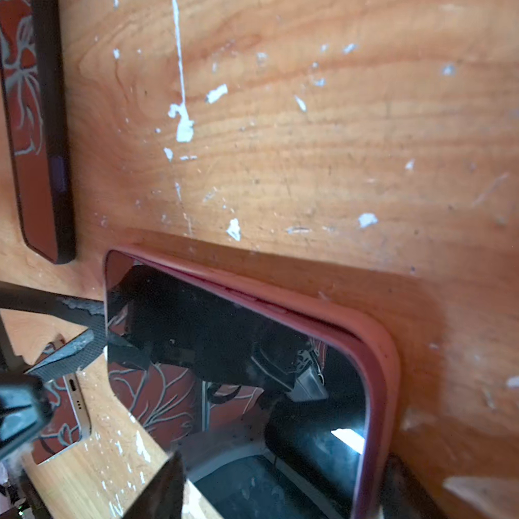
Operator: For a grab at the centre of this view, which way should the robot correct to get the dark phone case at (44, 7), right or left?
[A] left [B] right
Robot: [A] left
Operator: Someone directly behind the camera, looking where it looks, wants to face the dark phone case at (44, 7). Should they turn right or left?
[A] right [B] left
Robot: [B] left
